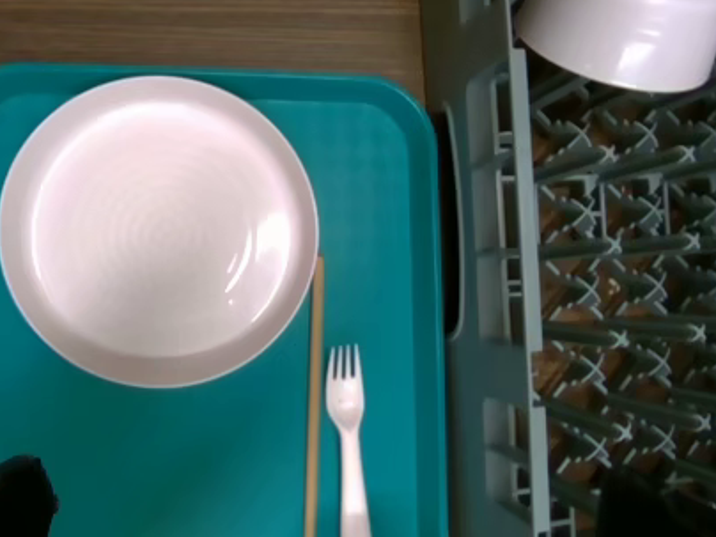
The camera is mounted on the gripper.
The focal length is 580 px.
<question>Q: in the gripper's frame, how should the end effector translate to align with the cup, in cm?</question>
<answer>Right 16.1 cm; up 6.3 cm.</answer>
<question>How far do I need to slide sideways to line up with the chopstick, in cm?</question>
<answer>Left 0.5 cm.</answer>
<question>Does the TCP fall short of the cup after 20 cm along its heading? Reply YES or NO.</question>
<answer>YES.</answer>
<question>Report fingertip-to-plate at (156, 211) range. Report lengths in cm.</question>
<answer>29.5 cm.</answer>
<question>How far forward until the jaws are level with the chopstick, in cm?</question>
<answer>27.0 cm.</answer>
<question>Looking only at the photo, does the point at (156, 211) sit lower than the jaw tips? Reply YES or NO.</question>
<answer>NO.</answer>
